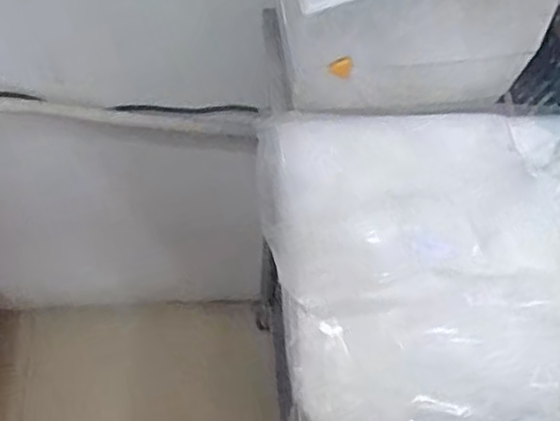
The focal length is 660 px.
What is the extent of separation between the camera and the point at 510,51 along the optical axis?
576 millimetres

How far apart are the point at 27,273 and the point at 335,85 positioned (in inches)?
33.54

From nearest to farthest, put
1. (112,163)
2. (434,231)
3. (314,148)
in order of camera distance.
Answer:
(434,231) → (314,148) → (112,163)

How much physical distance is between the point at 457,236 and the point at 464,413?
127mm

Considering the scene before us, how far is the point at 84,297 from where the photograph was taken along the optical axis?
1.33 m

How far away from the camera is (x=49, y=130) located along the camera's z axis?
0.91 m

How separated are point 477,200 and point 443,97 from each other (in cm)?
12.8

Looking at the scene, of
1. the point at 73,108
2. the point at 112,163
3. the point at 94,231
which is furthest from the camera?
the point at 94,231

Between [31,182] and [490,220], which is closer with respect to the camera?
[490,220]

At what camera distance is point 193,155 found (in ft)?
3.25

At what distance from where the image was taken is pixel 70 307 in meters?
1.36

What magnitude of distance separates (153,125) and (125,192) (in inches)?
7.62

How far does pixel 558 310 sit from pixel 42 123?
702 mm

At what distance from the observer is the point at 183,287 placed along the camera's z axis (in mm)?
1346

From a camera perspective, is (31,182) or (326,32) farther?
(31,182)

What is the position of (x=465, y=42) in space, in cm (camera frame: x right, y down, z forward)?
(15.5, -13.9, 56.5)

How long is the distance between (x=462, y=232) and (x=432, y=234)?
22 millimetres

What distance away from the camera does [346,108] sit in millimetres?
612

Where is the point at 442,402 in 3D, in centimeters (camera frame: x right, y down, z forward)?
(11.1, 13.3, 45.7)

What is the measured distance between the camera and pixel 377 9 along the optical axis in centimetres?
51.9

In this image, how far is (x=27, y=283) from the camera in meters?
1.25

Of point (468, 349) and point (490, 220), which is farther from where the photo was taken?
point (490, 220)

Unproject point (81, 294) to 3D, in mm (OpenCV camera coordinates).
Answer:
(-402, 171, 1319)
